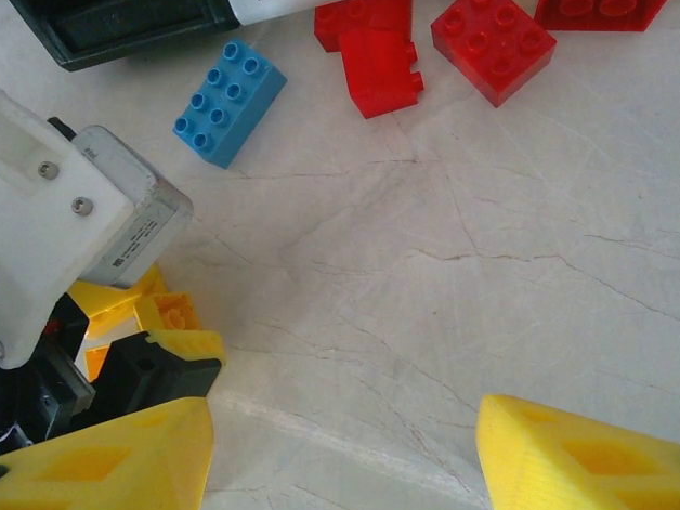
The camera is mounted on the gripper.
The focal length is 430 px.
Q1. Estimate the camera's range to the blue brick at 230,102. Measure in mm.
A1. 231 millimeters.

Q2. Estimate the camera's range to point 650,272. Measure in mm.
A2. 188 millimeters.

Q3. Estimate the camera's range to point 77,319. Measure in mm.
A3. 155 millimeters.

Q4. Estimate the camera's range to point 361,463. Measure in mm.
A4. 221 millimeters.

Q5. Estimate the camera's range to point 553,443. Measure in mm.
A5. 68 millimeters.

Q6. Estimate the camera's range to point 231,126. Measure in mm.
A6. 230 millimeters.

